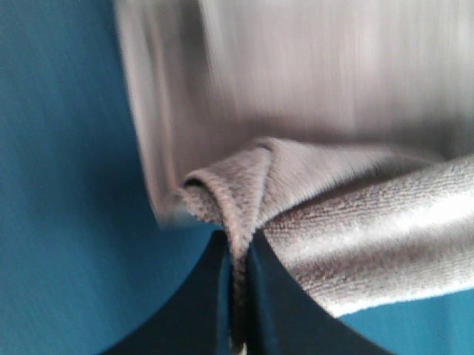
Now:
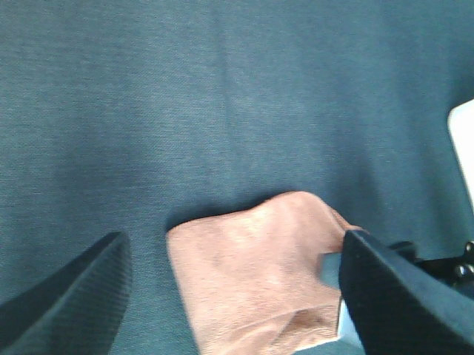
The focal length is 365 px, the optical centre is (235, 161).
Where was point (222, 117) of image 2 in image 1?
out of view
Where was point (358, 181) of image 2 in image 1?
out of view
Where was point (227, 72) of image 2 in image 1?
out of view
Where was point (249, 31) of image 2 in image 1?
out of view
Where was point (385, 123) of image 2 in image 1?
out of view
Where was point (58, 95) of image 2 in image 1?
out of view
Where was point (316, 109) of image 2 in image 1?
out of view
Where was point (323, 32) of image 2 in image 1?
out of view
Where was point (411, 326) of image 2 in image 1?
on the gripper
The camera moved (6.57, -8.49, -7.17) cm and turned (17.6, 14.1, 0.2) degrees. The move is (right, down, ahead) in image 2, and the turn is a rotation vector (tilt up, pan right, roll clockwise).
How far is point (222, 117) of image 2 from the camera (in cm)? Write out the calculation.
Match in image 1: out of view, so can't triangulate
Depth: about 34.6 cm
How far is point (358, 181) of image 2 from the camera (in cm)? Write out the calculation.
Match in image 1: out of view, so can't triangulate
Depth: about 40.7 cm
